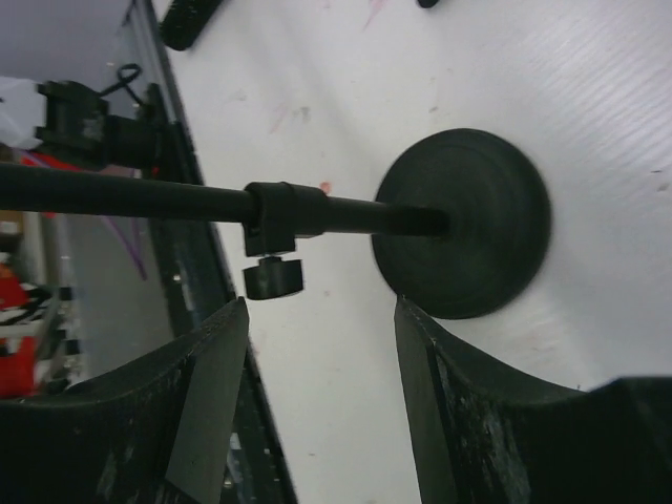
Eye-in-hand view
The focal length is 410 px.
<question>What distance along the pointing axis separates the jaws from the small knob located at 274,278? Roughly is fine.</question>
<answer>approx. 11 millimetres</answer>
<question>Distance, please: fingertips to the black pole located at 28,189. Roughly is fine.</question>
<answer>approx. 93 millimetres</answer>
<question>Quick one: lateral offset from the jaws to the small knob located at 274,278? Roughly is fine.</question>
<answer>left by 18 millimetres</answer>
